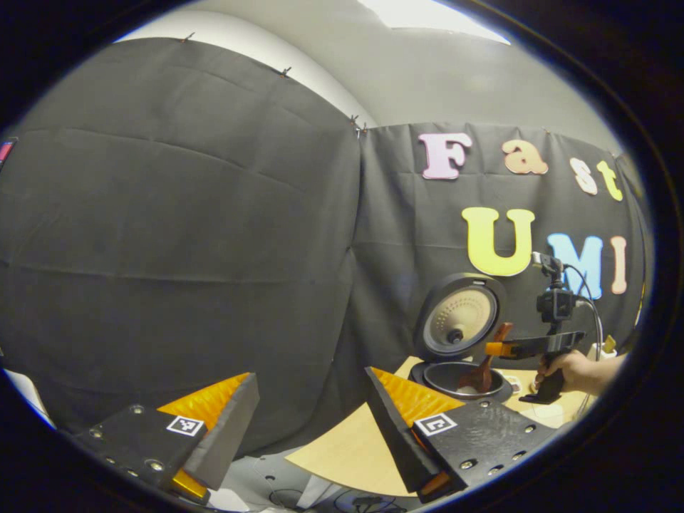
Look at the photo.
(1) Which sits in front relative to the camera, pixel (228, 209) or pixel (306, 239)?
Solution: Pixel (228, 209).
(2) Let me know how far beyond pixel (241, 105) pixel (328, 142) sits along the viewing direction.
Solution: Roughly 45.2 centimeters.
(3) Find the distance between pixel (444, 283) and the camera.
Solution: Roughly 51.2 centimeters.
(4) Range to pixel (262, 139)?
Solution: Roughly 70.2 centimeters.
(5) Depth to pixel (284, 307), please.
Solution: Roughly 81.9 centimeters.
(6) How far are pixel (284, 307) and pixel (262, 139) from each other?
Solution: Roughly 72.9 centimeters.
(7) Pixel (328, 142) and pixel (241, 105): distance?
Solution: Roughly 53.7 centimeters.
